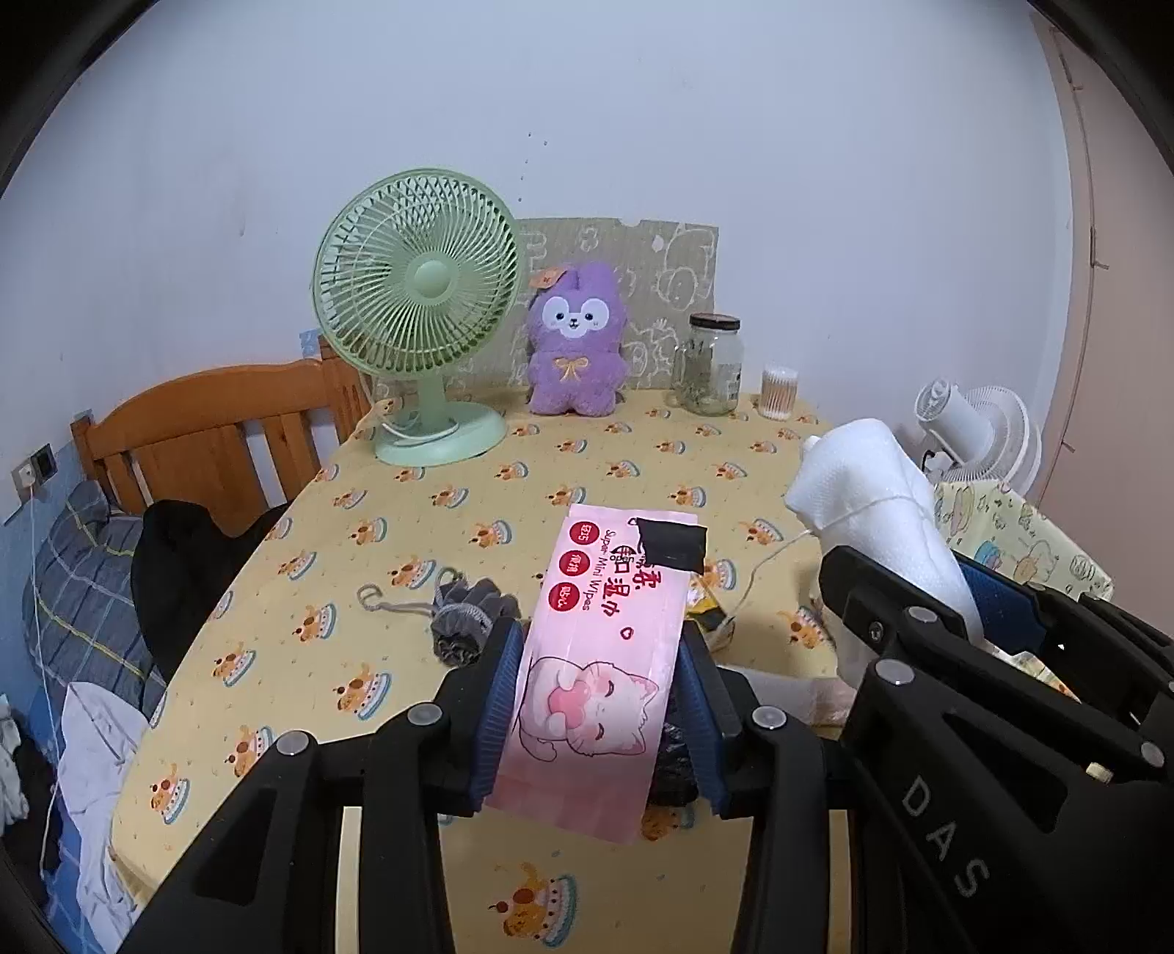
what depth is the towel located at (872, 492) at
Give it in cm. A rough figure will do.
~11 cm.
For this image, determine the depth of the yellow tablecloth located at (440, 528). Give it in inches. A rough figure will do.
~15 in.
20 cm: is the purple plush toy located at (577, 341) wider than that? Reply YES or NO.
NO.
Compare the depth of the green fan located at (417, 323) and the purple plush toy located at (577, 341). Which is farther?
The purple plush toy.
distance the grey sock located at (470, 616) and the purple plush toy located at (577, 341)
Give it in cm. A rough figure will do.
~44 cm.
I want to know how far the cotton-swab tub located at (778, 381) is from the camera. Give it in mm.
~598 mm.
